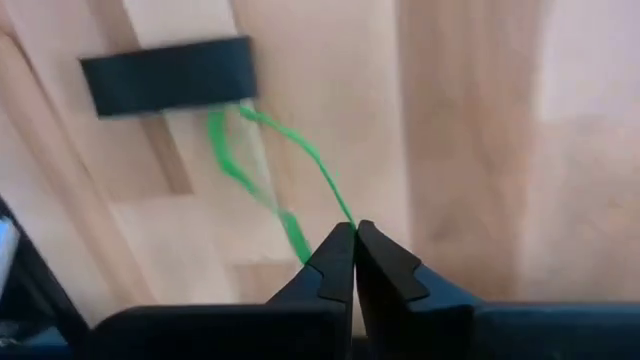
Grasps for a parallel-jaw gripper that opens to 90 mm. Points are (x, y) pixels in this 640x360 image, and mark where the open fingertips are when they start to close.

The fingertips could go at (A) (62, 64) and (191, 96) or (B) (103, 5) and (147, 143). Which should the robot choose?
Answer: B

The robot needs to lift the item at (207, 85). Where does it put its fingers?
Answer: [[161, 7], [198, 133]]

